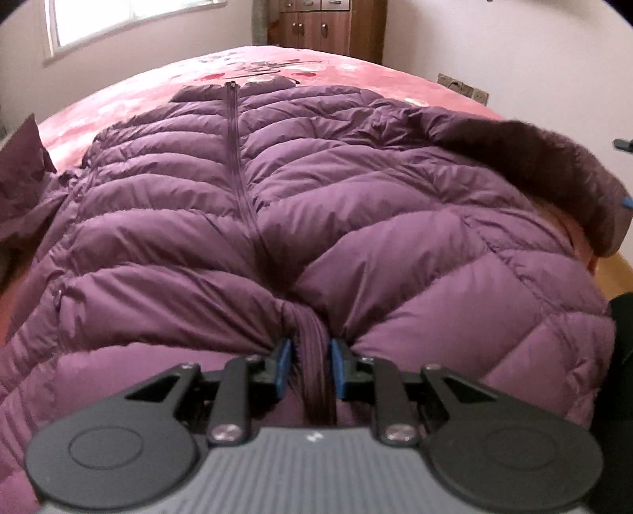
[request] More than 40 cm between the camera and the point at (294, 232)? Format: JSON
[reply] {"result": false}
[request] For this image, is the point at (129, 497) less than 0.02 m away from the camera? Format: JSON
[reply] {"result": false}
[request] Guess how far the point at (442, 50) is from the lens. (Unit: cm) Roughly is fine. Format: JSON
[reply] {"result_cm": 109}
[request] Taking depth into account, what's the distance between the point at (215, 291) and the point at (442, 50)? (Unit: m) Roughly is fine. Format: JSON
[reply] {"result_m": 1.69}
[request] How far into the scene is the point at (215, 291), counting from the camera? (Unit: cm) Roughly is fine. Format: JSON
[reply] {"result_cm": 14}
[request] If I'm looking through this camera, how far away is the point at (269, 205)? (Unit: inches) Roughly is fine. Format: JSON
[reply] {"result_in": 8}
